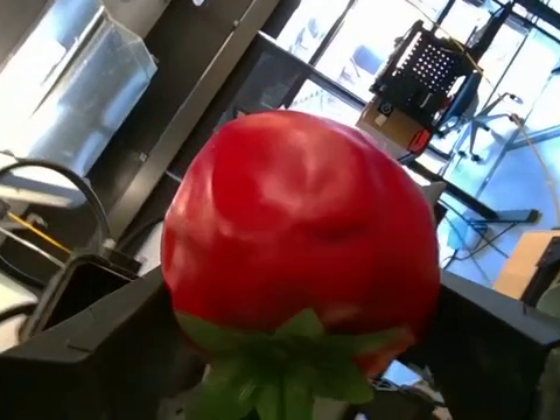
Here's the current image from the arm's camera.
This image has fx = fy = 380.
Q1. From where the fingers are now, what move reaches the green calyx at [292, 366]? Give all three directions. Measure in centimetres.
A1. 0.4 cm left; 0.7 cm down; 2.9 cm back

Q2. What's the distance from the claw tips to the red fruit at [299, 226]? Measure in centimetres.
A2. 3.6 cm

